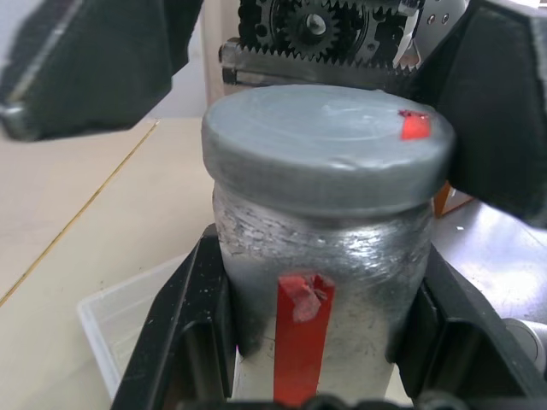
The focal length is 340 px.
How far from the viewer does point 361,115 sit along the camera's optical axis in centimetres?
6.1

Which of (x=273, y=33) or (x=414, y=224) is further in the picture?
(x=273, y=33)

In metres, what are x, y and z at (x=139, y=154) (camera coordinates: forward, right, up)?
(0.518, -0.207, 0.081)

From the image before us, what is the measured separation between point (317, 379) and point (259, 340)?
1.5 cm

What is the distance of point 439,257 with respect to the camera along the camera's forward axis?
73 mm

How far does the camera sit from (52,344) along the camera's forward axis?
9.48 inches

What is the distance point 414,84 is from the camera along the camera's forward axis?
7.8 cm

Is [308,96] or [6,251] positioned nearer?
[308,96]

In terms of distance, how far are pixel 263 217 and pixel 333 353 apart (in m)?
0.032

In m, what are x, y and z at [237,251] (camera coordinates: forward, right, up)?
(0.062, -0.007, -0.008)

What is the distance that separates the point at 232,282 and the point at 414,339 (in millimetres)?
39

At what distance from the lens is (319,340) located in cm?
6.4

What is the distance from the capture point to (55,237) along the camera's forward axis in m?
0.350

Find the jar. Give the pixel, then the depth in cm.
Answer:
(319, 283), 5.8 cm

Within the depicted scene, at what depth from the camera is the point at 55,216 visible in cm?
38.1

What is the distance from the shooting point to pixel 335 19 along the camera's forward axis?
82 millimetres

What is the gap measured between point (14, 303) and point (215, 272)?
29.7 cm

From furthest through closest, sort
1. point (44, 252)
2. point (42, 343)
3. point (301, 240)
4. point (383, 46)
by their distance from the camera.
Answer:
point (44, 252), point (42, 343), point (383, 46), point (301, 240)

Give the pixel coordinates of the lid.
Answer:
(328, 144)
